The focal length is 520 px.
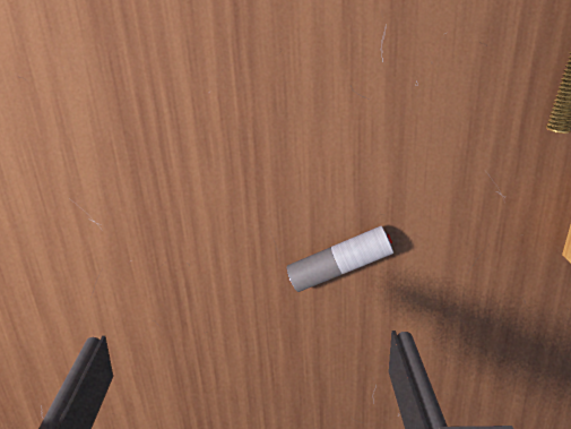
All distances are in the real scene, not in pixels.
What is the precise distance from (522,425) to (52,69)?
320mm

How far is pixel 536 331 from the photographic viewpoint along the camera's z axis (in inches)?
11.15

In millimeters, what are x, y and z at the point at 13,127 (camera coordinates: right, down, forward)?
(-119, -38, 224)

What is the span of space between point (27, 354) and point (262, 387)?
0.428ft

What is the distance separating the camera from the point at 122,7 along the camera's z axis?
206 millimetres

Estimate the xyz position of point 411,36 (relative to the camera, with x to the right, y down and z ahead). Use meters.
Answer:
(0.051, -0.073, 0.215)

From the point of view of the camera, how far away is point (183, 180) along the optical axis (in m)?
0.238

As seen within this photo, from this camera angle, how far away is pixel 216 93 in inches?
8.73

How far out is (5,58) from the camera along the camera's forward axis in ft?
0.695

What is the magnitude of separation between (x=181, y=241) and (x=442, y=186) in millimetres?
127

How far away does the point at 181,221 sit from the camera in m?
0.247

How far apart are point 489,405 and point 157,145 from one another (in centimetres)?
23.9

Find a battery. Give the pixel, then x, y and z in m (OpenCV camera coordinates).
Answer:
[339,258], at (0.025, 0.021, 0.244)

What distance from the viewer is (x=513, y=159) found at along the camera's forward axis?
240mm

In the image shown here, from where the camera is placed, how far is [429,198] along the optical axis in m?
0.247
